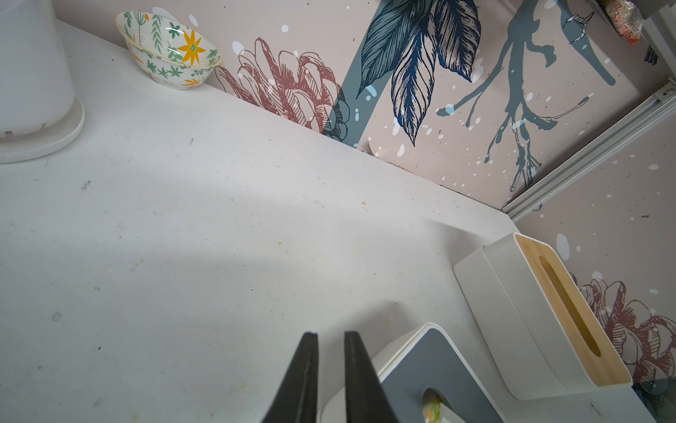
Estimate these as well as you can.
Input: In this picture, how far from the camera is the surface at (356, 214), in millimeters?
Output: 372 millimeters.
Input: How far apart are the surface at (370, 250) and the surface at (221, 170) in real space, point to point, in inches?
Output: Approximately 8.7 inches.
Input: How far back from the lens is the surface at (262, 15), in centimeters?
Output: I'd say 37.7 centimeters.
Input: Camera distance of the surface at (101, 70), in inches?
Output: Close to 12.0 inches.
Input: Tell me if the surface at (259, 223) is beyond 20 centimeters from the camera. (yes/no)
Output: yes
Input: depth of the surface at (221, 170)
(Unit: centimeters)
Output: I'd estimate 29.8 centimeters.
